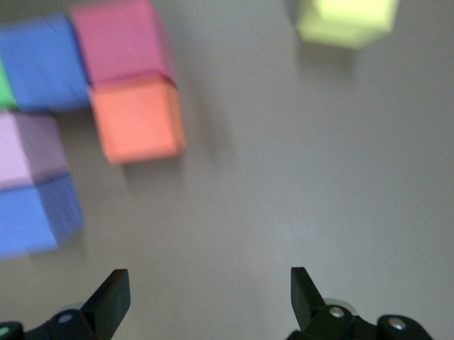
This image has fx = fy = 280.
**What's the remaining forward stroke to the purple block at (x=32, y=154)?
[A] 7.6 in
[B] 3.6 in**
B

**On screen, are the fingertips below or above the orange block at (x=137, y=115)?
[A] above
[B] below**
B

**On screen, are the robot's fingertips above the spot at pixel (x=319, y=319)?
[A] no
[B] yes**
B

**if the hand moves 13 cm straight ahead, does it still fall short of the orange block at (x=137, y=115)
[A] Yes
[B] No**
B

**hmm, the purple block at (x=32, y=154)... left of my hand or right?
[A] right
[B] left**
B

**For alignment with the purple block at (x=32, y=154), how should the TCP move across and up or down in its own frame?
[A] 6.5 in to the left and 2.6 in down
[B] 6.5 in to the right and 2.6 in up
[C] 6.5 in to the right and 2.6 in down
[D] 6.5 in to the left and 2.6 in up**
D

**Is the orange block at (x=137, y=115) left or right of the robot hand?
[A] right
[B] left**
B

